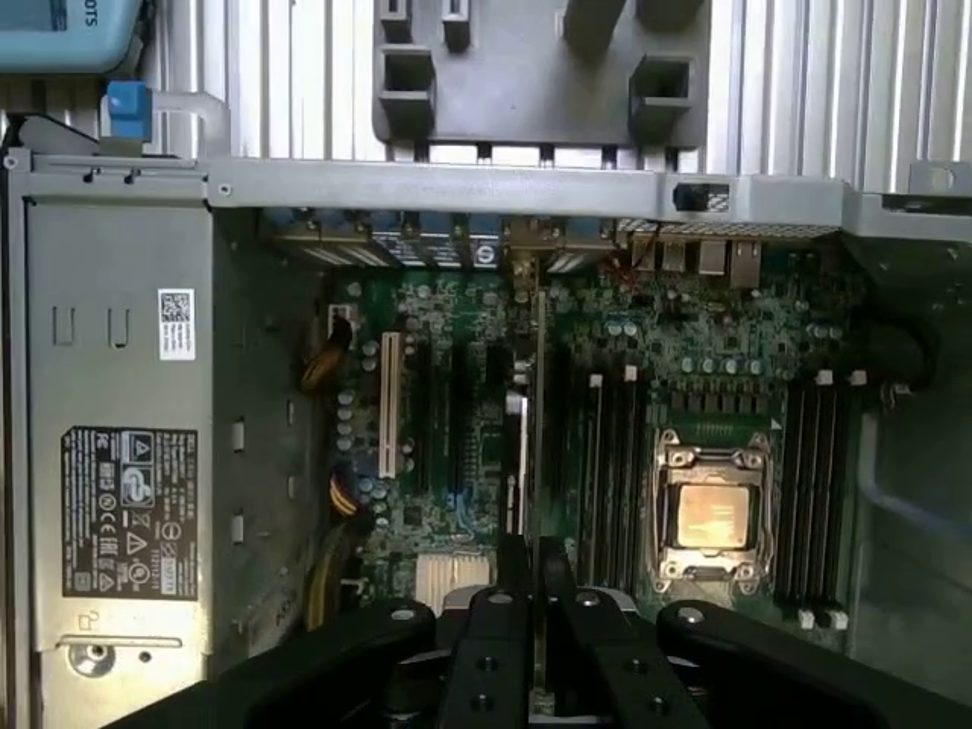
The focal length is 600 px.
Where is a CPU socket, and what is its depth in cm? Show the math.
Pixel: (710, 504)
Opposite edges: (709, 580), (711, 448)
Span in the image = √((711 - 709)² + (580 - 448)²) = 132 px
True span ≈ 8.2 cm
Distance = focal length · true span / span in the image = 600 · 8.2 / 132 = 37.3 cm
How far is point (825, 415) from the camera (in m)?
0.363
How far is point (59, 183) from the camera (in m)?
0.207
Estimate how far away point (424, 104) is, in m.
0.339
